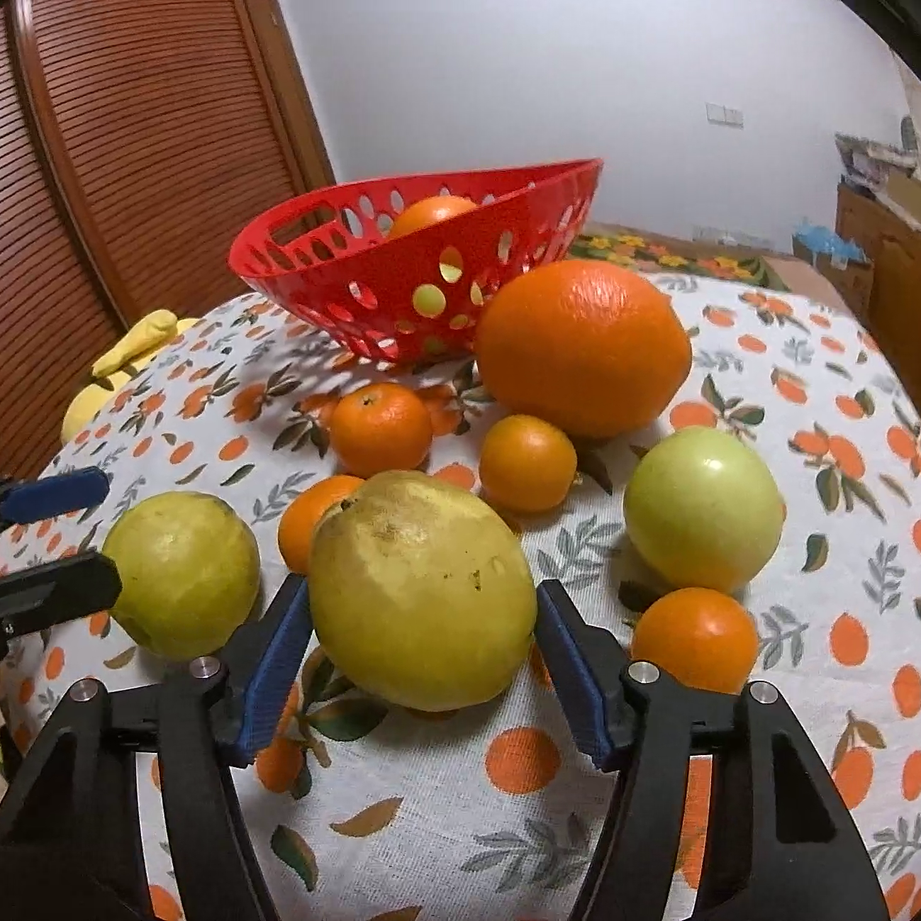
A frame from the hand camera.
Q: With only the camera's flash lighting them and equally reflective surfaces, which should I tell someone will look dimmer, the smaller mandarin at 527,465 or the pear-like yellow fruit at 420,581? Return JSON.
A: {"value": "the smaller mandarin"}
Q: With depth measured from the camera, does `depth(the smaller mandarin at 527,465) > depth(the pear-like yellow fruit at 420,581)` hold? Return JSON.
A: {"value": "yes"}
